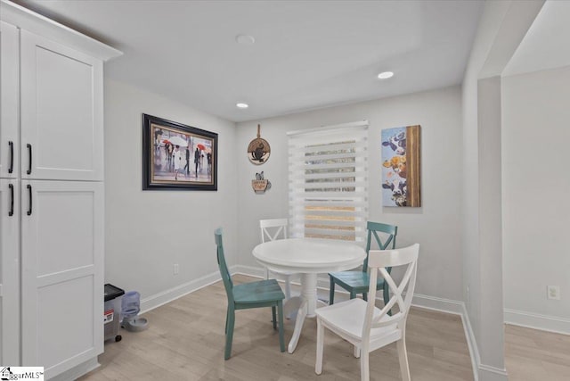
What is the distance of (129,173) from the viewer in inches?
110

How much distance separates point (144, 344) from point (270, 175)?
2.51 meters

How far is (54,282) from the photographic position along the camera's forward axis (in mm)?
1704

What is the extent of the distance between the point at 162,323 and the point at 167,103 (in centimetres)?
244

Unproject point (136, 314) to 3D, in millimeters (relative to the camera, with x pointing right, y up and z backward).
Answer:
(-1473, -1229, -2611)

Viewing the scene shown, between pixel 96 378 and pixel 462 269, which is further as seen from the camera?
pixel 462 269

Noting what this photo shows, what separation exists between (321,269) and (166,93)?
2.58 m

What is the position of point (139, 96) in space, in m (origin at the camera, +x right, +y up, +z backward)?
(-1.58, 1.02, -2.86)

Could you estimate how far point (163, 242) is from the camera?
10.2 ft

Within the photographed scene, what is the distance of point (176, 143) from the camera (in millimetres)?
3246

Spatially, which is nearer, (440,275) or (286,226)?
(440,275)

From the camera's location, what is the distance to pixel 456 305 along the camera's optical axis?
2.80m

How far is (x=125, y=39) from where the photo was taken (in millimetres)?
1951

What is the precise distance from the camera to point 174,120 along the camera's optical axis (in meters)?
3.23

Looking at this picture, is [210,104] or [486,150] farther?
[210,104]

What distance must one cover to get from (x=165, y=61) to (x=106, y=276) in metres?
2.09

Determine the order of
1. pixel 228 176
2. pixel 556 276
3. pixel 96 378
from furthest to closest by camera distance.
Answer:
pixel 228 176 > pixel 556 276 > pixel 96 378

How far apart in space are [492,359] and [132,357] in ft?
8.46

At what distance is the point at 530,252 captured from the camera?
248 cm

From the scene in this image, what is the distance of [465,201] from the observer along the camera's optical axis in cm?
248

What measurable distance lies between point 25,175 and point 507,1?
8.89ft

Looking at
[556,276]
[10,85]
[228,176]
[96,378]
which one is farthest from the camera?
[228,176]

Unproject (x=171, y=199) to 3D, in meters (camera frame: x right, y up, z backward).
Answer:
(-1.39, -0.11, -3.22)
